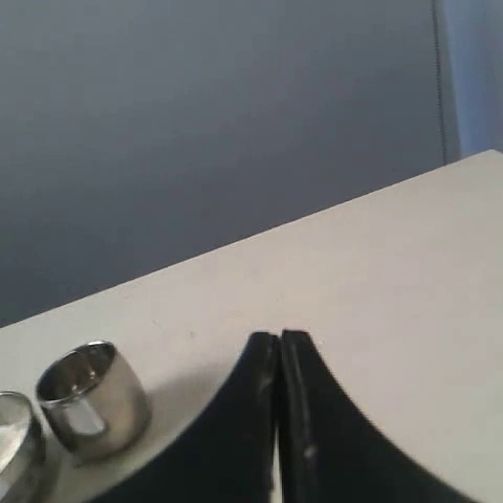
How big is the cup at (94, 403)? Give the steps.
Physical size ≈ 9.3 cm
Edges: (67, 355), (121, 451)
Apparent size = √((121 - 67)² + (451 - 355)²) = 110 px
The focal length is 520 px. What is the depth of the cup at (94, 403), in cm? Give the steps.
Distance from the camera = focal length · physical size / apparent size = 520 · 9.3 / 110 = 44.0 cm
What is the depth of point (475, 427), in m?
0.343
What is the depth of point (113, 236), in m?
0.876
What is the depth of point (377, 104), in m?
0.940
